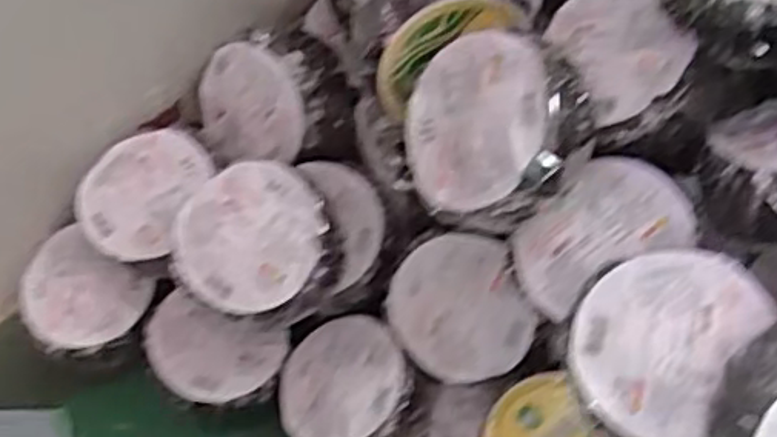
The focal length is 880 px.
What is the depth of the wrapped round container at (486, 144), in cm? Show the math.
Edge pixels: (499, 30), (499, 235)
Physical span ≈ 18.7 cm
Apparent span = 235 − 30 = 205 px
Distance = focal length × physical span / apparent span = 880 × 18.7 / 205 = 80.3 cm
